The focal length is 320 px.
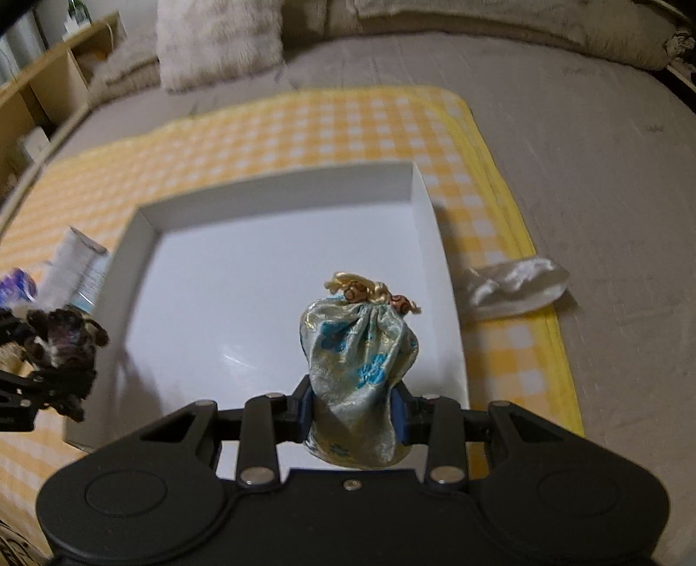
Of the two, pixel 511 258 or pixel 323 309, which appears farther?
pixel 511 258

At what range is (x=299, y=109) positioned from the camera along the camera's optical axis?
0.44 m

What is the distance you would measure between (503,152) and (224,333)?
0.39 m

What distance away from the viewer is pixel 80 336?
0.17 m

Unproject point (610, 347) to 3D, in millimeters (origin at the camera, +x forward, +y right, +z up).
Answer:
(222, 229, -40)

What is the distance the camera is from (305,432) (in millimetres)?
100

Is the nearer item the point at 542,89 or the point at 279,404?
the point at 279,404

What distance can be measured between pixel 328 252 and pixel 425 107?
303mm

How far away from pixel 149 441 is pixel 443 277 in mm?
199

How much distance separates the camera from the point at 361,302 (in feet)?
0.42

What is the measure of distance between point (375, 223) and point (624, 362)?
10.78 inches

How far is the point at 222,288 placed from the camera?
0.29 m

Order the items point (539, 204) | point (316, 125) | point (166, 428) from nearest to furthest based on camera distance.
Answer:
point (166, 428) < point (539, 204) < point (316, 125)

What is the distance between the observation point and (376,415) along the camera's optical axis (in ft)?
0.38

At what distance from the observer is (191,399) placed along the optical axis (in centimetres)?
23.8

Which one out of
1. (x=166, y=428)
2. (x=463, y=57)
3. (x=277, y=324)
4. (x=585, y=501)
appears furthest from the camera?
(x=463, y=57)

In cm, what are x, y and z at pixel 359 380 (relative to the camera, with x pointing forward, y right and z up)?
(11.7, 0.1, -2.9)

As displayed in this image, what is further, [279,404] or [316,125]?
[316,125]

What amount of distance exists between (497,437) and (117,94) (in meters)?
1.15

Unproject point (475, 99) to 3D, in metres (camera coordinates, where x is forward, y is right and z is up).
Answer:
(0.424, 0.195, 0.327)

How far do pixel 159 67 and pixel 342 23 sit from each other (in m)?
0.49

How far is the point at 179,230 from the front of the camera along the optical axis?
33.3 centimetres

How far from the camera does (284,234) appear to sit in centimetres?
31.1
